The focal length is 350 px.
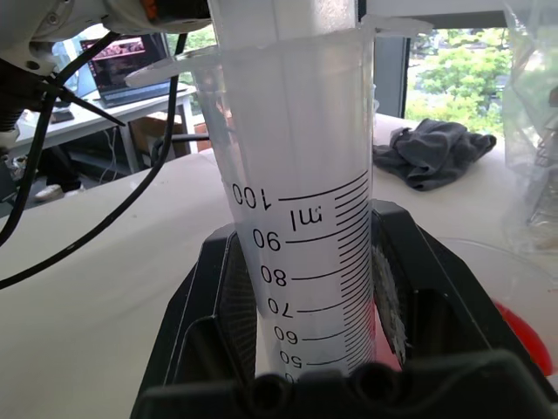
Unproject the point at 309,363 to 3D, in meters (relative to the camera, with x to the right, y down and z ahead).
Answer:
(0.009, 0.040, 0.089)

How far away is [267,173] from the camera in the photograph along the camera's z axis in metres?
0.07

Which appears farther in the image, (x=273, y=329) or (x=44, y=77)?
(x=44, y=77)

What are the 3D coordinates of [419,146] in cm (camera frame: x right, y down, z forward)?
(19.2, -8.3, 45.5)

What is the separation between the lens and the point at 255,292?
0.09 m

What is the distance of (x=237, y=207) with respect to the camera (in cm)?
7.5

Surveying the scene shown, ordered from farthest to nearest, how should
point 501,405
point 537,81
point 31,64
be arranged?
point 537,81 → point 31,64 → point 501,405

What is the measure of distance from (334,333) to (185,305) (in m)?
0.04

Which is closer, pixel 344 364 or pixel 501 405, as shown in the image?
pixel 501 405

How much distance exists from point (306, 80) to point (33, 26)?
0.616 ft

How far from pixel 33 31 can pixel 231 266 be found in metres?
0.19

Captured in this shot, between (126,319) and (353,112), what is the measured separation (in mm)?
283

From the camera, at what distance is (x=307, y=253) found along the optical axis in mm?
73

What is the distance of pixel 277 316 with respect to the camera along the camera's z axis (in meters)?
0.09

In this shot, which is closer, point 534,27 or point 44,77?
point 44,77

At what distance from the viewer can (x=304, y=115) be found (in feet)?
0.20

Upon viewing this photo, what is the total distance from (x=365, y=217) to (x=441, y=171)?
1.416 ft

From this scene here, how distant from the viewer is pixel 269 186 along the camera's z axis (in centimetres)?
6.8

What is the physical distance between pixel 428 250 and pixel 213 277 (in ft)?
0.14

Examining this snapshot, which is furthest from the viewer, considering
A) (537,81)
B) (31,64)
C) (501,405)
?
(537,81)

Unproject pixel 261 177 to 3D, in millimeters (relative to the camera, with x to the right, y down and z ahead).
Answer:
(-2, -6, 67)

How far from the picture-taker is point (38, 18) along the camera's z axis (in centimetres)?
17.4

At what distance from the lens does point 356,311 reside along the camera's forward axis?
3.35 inches
